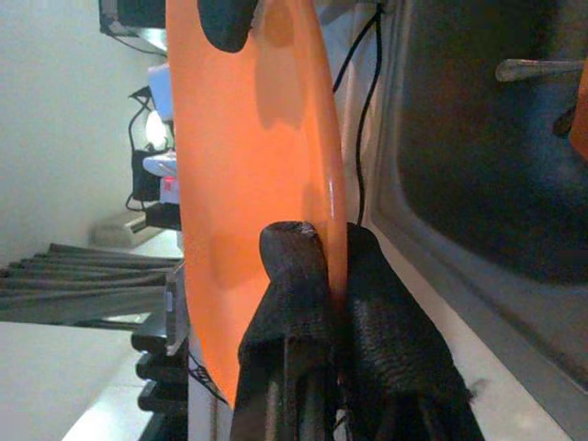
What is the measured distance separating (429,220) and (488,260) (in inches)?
3.78

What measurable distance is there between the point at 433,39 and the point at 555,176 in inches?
7.17

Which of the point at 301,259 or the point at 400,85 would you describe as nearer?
the point at 301,259

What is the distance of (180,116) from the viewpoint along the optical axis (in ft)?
0.828

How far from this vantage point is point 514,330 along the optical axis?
0.159m

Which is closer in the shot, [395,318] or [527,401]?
[395,318]

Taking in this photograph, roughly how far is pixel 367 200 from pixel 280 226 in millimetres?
400

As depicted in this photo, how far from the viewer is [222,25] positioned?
124 millimetres

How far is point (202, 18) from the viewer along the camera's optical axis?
13.1 centimetres

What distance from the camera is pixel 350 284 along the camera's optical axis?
0.231ft

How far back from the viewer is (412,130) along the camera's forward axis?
0.391 metres

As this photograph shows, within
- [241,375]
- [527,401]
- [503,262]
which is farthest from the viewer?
[503,262]

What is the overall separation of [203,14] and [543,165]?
0.355 metres

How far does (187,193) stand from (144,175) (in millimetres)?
324

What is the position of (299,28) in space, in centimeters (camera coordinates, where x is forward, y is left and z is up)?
(7.6, -0.1, 4.2)

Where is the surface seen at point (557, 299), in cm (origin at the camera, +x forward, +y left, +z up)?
(14.2, -10.1, -2.8)

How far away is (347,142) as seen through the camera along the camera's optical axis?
0.490 m

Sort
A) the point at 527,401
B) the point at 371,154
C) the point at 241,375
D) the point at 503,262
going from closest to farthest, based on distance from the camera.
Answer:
the point at 241,375 < the point at 527,401 < the point at 503,262 < the point at 371,154

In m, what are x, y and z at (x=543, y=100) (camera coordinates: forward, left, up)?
(0.371, -0.252, 0.130)

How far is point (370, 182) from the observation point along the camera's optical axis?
18.52 inches

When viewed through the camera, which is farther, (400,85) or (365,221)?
(365,221)

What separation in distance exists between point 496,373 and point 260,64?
0.551ft

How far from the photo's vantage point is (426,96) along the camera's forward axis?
38.8 centimetres
